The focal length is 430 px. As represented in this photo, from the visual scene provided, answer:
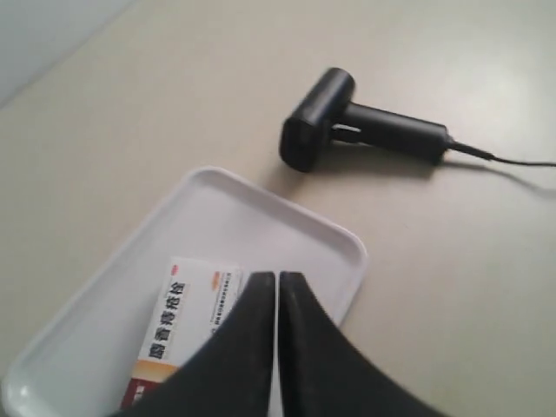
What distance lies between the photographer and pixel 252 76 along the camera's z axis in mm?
524

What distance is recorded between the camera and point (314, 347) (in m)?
0.08

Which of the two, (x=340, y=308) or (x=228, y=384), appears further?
(x=340, y=308)

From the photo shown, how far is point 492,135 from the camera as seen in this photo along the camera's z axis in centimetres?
44.9

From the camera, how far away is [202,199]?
1.381ft

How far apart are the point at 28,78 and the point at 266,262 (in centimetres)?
37.1

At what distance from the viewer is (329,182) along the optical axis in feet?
1.39

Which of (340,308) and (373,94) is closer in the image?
(340,308)

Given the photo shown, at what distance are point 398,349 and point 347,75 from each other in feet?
0.83

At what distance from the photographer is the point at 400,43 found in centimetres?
54.8

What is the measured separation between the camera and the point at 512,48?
53.3 cm

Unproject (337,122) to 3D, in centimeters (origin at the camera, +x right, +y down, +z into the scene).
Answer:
(5.9, -6.5, 41.5)

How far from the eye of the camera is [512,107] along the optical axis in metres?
0.47

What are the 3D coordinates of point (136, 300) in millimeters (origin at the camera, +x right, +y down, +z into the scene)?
(-120, 95, 368)

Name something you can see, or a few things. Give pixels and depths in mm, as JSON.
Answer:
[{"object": "box", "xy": [187, 317], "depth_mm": 329}, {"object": "scanner", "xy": [347, 130], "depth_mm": 420}]

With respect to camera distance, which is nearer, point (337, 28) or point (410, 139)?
point (410, 139)

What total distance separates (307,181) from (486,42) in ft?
1.03

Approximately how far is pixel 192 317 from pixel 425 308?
18.4 centimetres
